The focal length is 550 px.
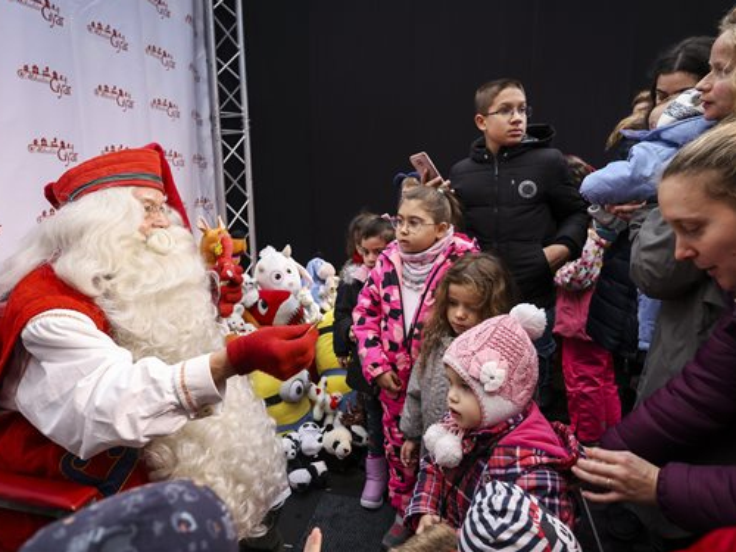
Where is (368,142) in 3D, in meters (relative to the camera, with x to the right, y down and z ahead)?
(0.00, -1.42, 5.85)

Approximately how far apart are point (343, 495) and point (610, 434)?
1.89m

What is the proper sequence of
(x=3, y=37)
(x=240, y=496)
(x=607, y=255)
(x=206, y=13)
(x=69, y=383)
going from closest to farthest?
1. (x=69, y=383)
2. (x=240, y=496)
3. (x=607, y=255)
4. (x=3, y=37)
5. (x=206, y=13)

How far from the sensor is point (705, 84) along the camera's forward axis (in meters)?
1.59

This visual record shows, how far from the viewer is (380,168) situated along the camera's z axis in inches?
232

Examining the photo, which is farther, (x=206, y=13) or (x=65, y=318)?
(x=206, y=13)

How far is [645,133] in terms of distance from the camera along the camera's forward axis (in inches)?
70.6

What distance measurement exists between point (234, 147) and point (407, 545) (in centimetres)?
445

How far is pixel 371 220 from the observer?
324 centimetres

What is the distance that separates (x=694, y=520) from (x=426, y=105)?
197 inches

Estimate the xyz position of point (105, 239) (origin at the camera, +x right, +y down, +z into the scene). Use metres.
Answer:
(-0.80, -0.11, 1.66)

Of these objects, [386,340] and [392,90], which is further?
[392,90]

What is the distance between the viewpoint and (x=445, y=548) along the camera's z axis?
138 centimetres

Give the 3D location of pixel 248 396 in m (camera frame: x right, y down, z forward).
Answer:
(-0.44, 0.44, 2.02)

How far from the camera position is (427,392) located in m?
2.20

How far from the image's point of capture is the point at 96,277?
1621mm

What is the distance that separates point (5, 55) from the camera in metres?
2.89

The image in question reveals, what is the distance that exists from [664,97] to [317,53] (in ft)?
13.7

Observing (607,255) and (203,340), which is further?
(607,255)

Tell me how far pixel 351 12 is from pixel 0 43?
3.54 m

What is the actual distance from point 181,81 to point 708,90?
4.33 m

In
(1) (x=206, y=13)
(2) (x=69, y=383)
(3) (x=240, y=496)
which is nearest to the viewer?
(2) (x=69, y=383)

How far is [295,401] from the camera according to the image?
3407 mm
